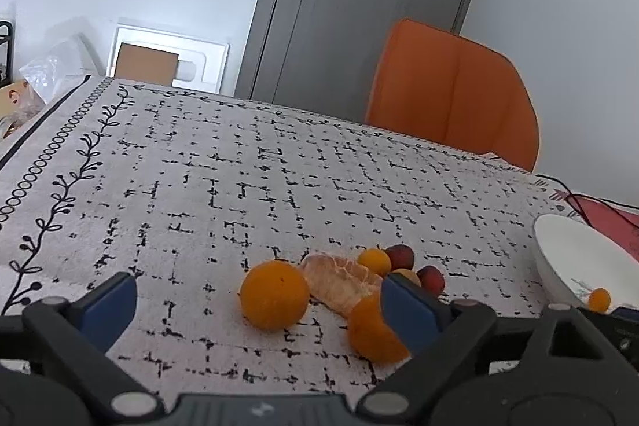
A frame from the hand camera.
If the goal is to get the plate at <578, 260> nearer the photo's vertical midline, should I tap its left or right side? Right.
With the camera held level facing south, which way from centre lies the patterned cloth at <173, 187>, east or west? East.
